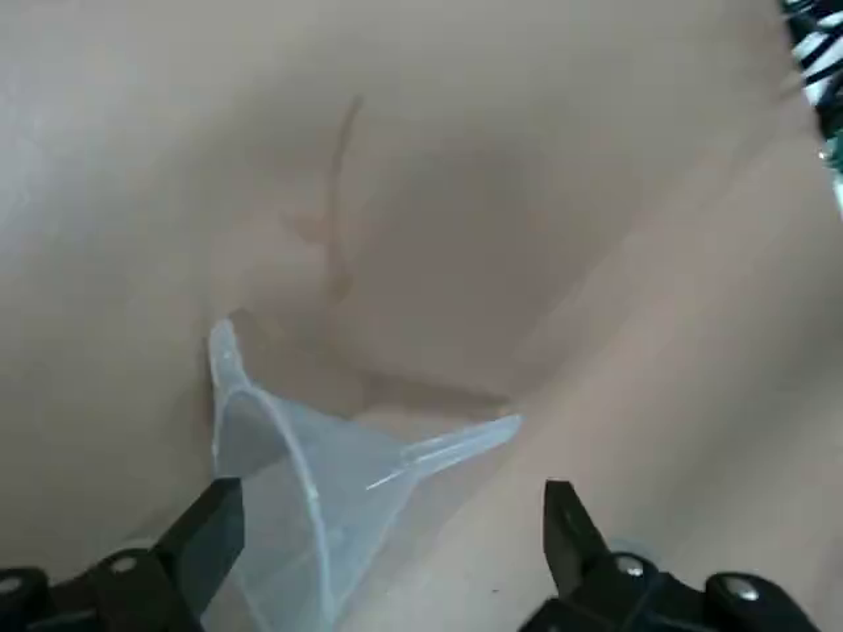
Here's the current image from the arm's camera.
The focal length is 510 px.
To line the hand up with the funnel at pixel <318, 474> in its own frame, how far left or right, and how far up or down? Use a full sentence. The in-plane displacement from the gripper axis to the funnel at pixel <318, 474> amounts to 38 millimetres to the left and 21 millimetres down.
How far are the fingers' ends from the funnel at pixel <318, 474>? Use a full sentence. Measured at the fingertips, my distance to the funnel at pixel <318, 474> is 72 millimetres.
